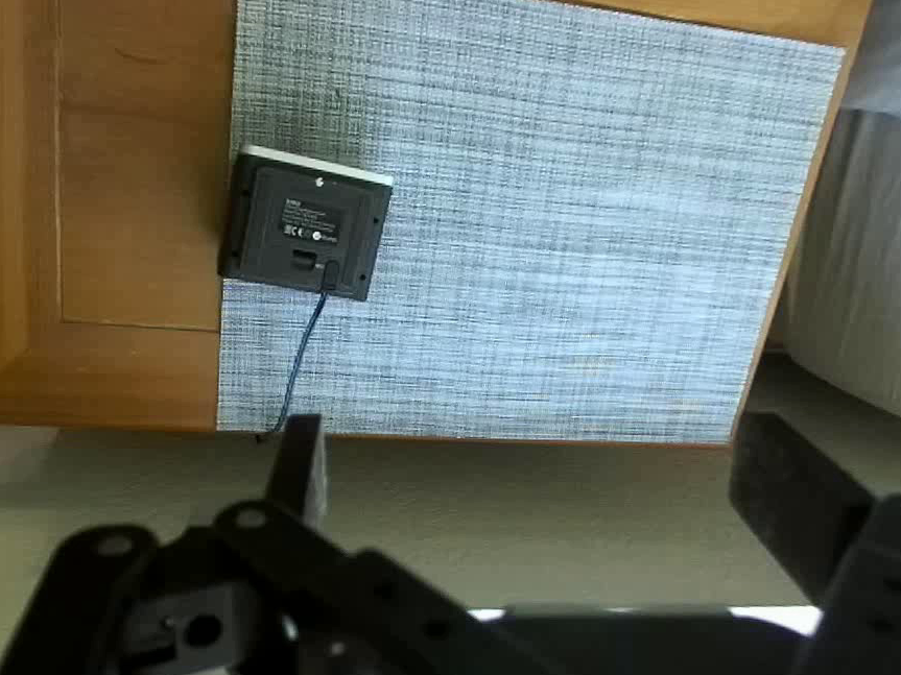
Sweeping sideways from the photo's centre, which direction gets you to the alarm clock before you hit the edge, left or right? left
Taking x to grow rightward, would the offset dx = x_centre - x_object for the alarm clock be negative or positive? positive
